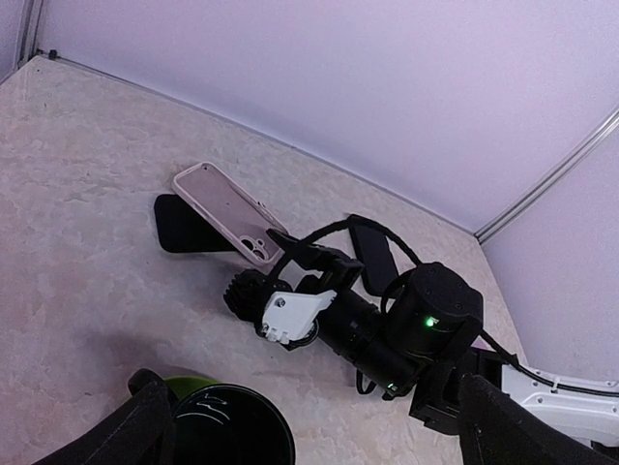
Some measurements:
(1) In this image, which is closer: point (121, 237) or point (192, 430)?
Solution: point (192, 430)
(2) Point (441, 364) or point (316, 84), which one's closer?
Solution: point (441, 364)
(3) Compare the depth of point (224, 228) and point (510, 340); which is closer to the camera?
Solution: point (224, 228)
(4) what depth is point (597, 139) at
Roughly is fine.
Solution: 67 centimetres
(5) How far apart, point to point, are point (510, 340) and point (316, 84)? Roughly is fine.
Solution: 68 centimetres
(6) Kindly provide the distance between point (597, 139) and point (121, 237). Roughly is fine.
Solution: 107 centimetres
